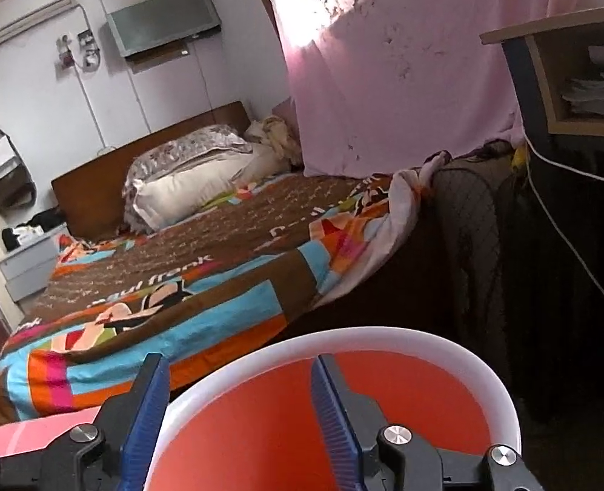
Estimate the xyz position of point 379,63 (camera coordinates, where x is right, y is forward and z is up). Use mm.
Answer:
(285, 1148, 613)

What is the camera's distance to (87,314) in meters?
0.83

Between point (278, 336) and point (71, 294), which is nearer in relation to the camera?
point (278, 336)

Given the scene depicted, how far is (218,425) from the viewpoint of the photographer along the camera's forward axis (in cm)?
30.1

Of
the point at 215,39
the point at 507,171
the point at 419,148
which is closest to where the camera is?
the point at 507,171

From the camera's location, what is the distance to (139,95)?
7.351 feet

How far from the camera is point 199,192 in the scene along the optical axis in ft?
6.18

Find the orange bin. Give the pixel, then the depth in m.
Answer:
[501, 395], 0.201 m

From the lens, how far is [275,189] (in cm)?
165.2

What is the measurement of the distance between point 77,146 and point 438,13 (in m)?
2.30

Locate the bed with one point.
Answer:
(177, 280)

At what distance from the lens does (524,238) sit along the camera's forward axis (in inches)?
20.89

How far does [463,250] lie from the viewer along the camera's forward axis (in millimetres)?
660

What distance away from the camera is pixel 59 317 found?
2.993 feet

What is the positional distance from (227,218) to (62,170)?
60.00 inches

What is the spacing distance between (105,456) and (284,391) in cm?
28.5

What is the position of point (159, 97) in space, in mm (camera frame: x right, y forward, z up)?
(-939, 2298, 1036)

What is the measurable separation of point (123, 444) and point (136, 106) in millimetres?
2627

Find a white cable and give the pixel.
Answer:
(601,286)

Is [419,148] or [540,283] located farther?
[419,148]
